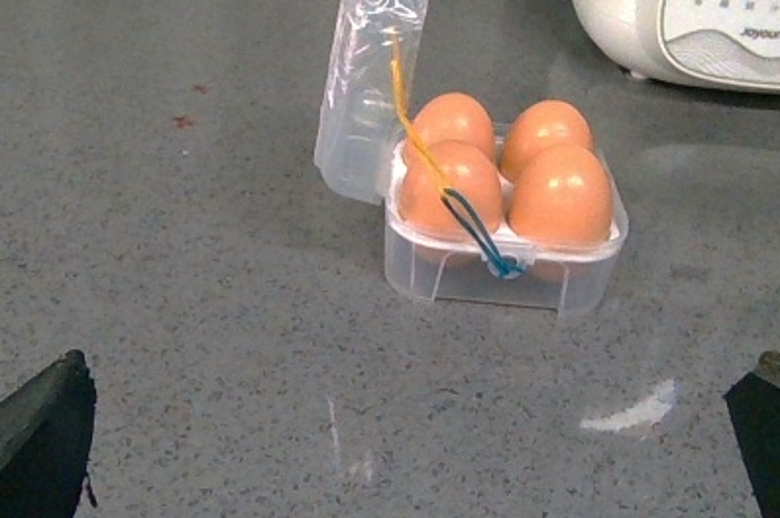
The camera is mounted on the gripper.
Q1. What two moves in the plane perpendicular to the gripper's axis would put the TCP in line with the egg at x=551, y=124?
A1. Right by 8.4cm and down by 6.9cm

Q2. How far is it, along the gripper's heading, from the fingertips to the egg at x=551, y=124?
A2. 24.4cm

